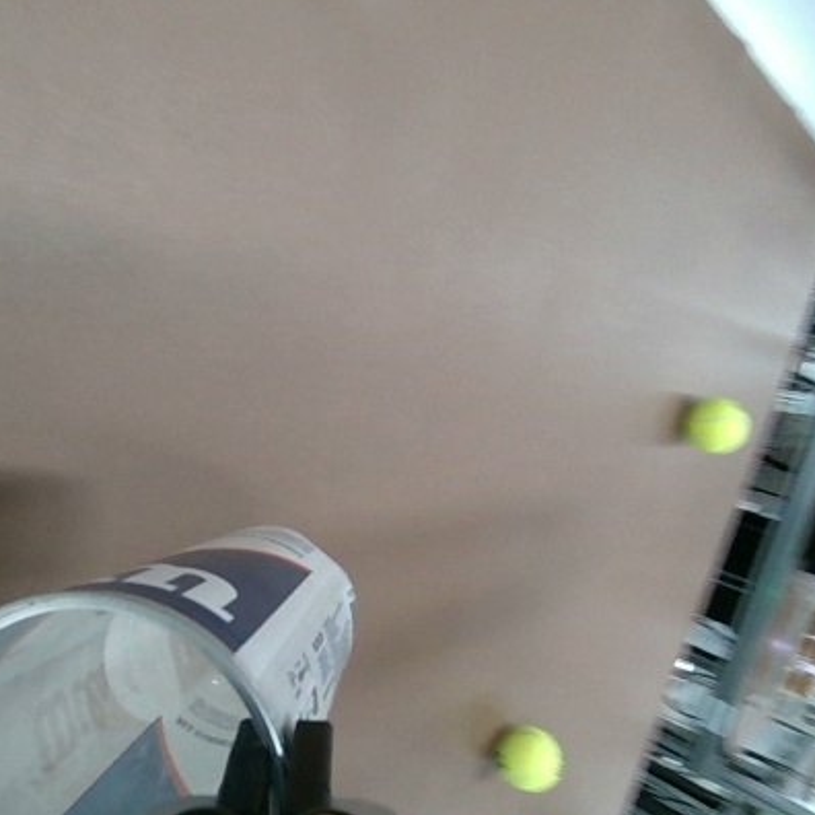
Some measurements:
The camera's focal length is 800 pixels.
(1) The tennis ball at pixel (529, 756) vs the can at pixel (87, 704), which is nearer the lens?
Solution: The can.
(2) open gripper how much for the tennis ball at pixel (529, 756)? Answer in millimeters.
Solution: Approx. 71 mm.
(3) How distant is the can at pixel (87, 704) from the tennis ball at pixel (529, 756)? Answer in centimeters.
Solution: Approx. 73.2 cm.
